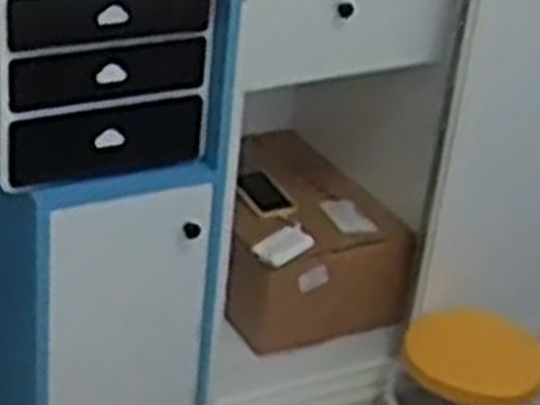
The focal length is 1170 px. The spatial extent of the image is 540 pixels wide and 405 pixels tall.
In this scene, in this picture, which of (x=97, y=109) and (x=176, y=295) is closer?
(x=97, y=109)

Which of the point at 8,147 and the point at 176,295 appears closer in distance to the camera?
the point at 8,147

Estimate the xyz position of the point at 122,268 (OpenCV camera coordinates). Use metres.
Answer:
(-0.238, 0.107, 1.871)

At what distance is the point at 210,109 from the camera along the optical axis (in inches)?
71.22

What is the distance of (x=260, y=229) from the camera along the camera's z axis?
7.081 ft

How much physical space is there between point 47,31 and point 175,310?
557mm

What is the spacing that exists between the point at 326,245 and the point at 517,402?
17.18 inches

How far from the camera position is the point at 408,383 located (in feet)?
7.05

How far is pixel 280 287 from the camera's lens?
7.142 ft

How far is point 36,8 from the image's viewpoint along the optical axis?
1603 millimetres

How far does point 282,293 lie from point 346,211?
0.20 metres

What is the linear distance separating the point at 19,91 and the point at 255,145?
38.80 inches

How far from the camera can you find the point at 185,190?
1843 mm

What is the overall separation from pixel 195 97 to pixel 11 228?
357 mm

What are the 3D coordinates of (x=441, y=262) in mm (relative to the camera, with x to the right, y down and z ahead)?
(365, 128, 2562)

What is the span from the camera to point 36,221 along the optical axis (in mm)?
1765

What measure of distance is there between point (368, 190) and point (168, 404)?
65.8 centimetres

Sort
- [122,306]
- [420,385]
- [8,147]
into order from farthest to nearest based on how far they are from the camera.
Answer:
[420,385] > [122,306] > [8,147]

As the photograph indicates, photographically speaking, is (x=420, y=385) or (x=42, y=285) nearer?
(x=42, y=285)

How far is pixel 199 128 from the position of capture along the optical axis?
5.929 ft

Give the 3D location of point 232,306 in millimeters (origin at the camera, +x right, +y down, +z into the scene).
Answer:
(-71, 197, 2228)

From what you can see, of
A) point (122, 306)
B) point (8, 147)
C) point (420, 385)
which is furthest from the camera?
point (420, 385)

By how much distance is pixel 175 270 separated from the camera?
1.91 meters
